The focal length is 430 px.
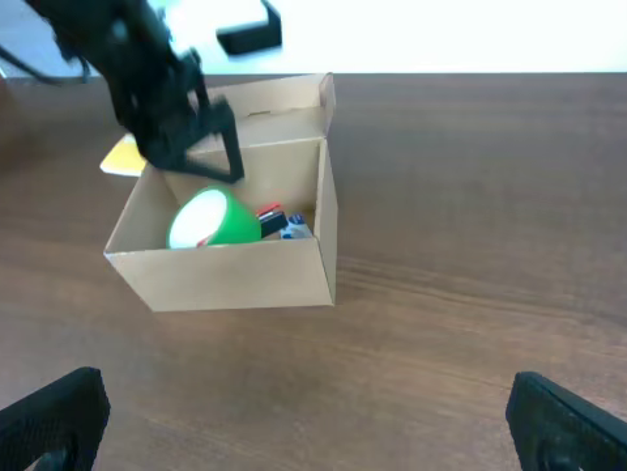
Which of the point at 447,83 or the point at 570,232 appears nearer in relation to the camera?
the point at 570,232

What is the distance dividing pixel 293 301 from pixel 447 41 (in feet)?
1.553

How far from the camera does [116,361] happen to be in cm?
41.0

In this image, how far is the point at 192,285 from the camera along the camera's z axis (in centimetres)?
40.2

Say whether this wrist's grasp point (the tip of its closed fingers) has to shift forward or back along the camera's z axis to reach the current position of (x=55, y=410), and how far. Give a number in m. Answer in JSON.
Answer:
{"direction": "back", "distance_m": 0.019}

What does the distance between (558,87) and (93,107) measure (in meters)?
0.787

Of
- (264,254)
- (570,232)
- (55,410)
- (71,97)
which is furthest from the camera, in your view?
(71,97)

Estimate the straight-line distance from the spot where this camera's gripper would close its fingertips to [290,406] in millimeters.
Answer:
280

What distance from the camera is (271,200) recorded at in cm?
50.3

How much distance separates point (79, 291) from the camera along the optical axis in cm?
48.2

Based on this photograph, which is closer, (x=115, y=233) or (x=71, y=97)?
(x=115, y=233)

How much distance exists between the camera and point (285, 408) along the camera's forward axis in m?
0.352

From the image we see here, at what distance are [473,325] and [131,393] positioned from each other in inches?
12.39

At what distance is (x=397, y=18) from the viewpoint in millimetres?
635

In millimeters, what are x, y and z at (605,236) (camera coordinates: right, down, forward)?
(284, 1, 412)

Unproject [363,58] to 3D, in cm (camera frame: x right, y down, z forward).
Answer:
(8.3, -29.2, 69.7)

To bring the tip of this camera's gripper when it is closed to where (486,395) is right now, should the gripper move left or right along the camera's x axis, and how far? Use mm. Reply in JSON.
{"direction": "right", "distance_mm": 137}

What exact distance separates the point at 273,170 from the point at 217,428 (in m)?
0.262

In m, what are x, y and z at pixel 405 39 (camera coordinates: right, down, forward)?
(0.143, -0.302, 0.653)

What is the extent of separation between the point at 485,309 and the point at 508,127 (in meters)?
0.281

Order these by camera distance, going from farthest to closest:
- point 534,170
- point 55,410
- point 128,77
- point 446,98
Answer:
point 446,98 → point 534,170 → point 128,77 → point 55,410

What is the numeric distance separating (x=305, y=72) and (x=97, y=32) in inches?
21.10

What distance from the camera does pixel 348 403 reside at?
0.346 metres

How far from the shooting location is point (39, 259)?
52.9 centimetres

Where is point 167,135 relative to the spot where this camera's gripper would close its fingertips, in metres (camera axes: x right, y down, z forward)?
(-0.098, -0.103, 0.192)

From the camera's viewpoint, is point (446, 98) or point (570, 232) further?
point (446, 98)

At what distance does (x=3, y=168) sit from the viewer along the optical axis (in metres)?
0.701
